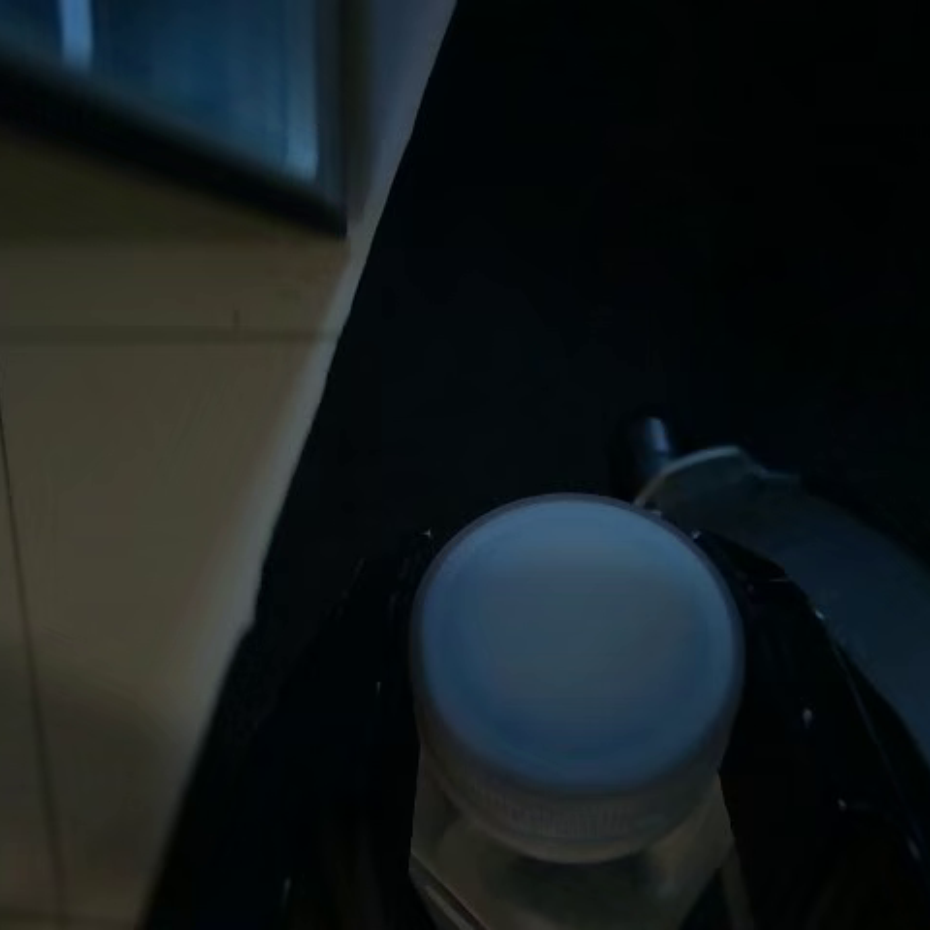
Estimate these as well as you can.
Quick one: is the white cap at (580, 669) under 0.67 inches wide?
No
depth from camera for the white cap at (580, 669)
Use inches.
3.0 inches
